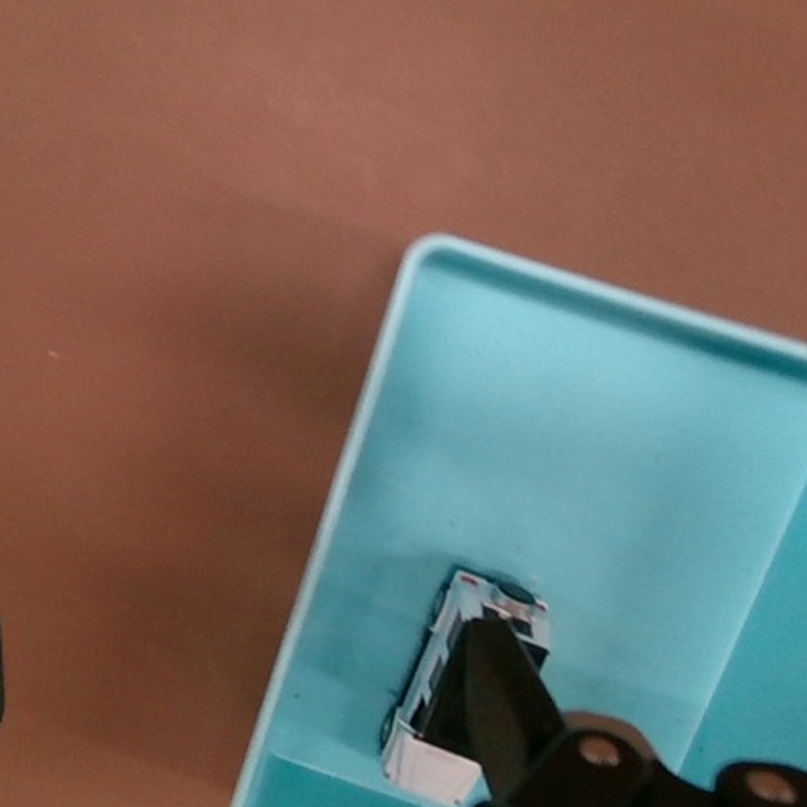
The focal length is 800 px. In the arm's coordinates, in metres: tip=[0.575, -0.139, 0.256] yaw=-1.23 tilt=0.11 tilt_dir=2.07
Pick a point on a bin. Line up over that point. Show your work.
Bin: at (557, 448)
Where the gripper would land: (324, 395)
Error right in the image ~ 0.121 m
Error up in the image ~ -0.027 m
Image right, in the arm's axes = (cos(yaw), sin(yaw)) = (cos(-1.23), sin(-1.23)) = (0.334, -0.942)
Image up, in the arm's axes = (-sin(yaw), cos(yaw)) = (0.942, 0.334)
Move = error right * image right + error up * image up = 0.121 * (0.334, -0.942) + (-0.027) * (0.942, 0.334) = (0.015, -0.123) m
Target = tip + move = (0.575, -0.139) + (0.015, -0.123) = (0.590, -0.262) m
Length of the move = sqrt(0.015**2 + (-0.123)**2) = 0.124 m
Already lined up (within 0.02 m)? 0.124 >= 0.02, so no
